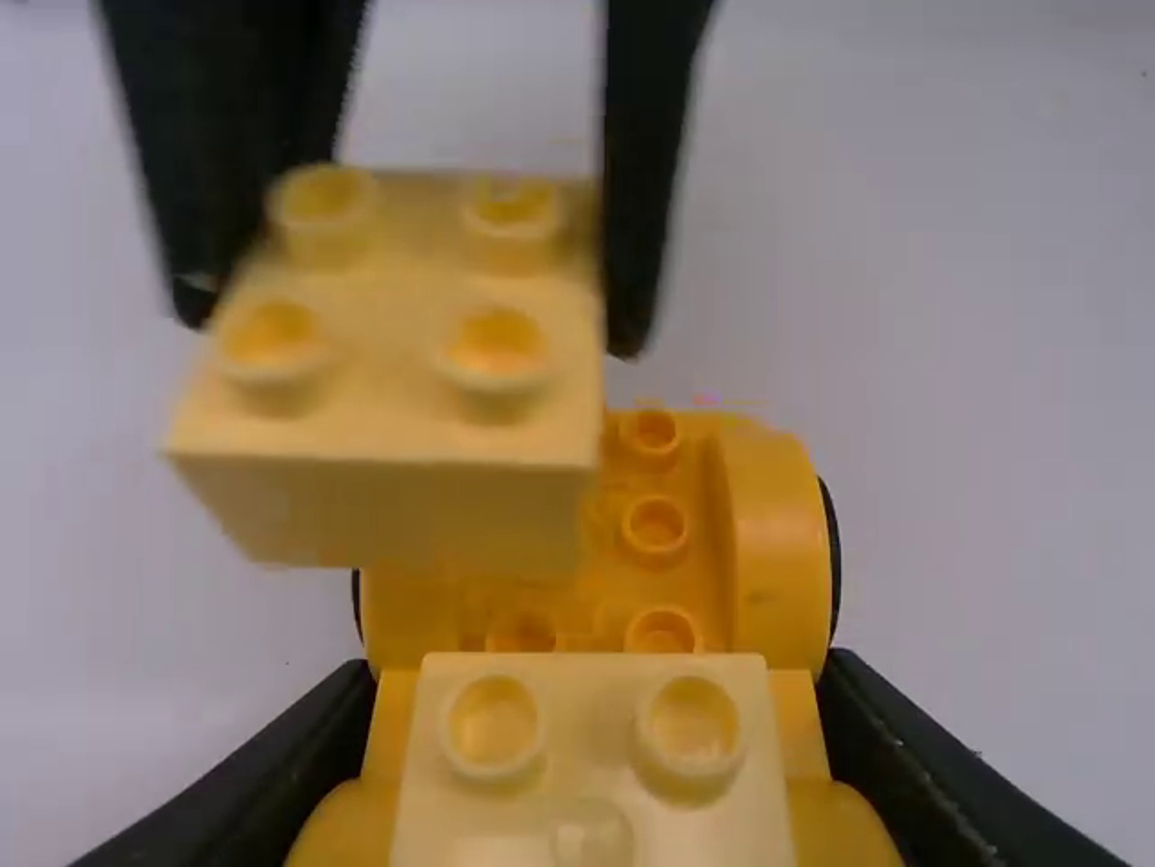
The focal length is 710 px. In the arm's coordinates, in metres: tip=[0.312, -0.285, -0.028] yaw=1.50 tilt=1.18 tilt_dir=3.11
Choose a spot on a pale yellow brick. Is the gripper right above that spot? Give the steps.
Pale yellow brick: pixel (594, 748)
Where the gripper would land: (596, 696)
Error right in the picture ≈ 0.003 m
Error up in the picture ≈ -0.016 m
Picture right, in the arm's axes = (cos(yaw), sin(yaw)) = (cos(1.50), sin(1.50)) = (0.071, 0.997)
Picture up, in the arm's axes = (-sin(yaw), cos(yaw)) = (-0.997, 0.071)
Move = error right × picture right + error up × picture up = 0.003 × (0.071, 0.997) + (-0.016) × (-0.997, 0.071) = (0.016, 0.002) m
Target = tip + move = (0.312, -0.285) + (0.016, 0.002) = (0.328, -0.283) m
Length of the move = √(0.016² + 0.002²) = 0.016 m
Lined up (within 0.02 m)? 0.016 < 0.02, so yes
